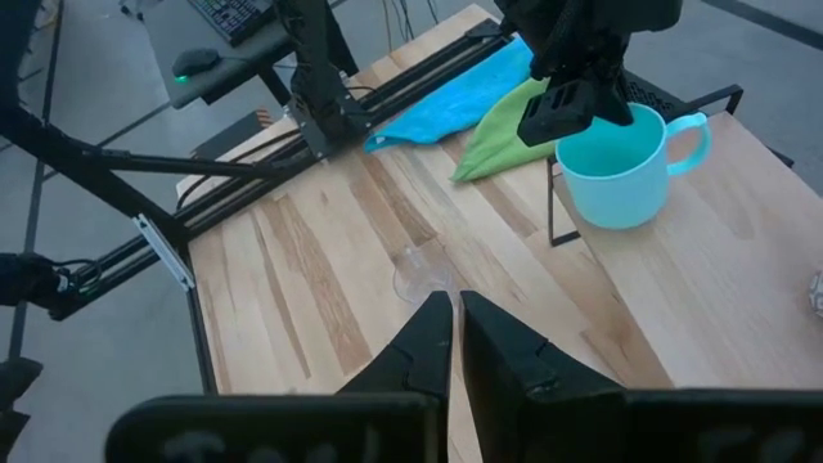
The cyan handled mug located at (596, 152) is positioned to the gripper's right.
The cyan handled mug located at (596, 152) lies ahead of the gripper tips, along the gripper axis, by 30.3 cm.
